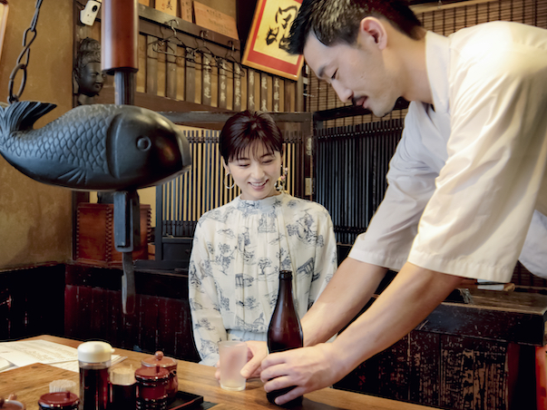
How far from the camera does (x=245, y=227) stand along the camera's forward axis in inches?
98.9

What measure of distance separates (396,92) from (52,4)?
115 inches

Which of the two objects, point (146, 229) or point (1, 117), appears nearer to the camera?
point (1, 117)

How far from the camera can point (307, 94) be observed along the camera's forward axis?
19.0 feet

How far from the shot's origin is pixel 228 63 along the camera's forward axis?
4821mm

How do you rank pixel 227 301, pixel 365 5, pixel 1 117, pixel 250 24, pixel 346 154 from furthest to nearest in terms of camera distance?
pixel 250 24 → pixel 346 154 → pixel 227 301 → pixel 365 5 → pixel 1 117

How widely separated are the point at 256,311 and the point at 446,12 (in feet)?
13.3

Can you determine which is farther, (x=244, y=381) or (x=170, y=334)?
(x=170, y=334)

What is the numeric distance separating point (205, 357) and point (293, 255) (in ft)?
2.01

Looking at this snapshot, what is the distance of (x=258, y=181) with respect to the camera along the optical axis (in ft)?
8.03

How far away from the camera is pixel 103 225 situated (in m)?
3.44

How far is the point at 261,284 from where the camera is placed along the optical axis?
94.7 inches

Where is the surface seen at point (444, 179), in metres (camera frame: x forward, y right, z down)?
(1.06, 0.35, -0.05)

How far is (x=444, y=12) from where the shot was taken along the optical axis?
5.12 metres

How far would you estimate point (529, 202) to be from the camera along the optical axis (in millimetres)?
1015

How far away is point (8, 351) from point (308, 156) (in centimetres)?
218

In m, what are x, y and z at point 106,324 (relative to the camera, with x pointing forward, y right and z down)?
(3.53, -1.16, 0.83)

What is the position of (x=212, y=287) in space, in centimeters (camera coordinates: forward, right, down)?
(243, -29, 39)

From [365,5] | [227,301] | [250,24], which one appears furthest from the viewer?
[250,24]

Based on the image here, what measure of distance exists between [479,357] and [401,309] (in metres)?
1.67

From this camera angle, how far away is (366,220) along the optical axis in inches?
126

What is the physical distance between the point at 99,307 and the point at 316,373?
2.78 m

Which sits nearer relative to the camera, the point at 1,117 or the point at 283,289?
the point at 1,117
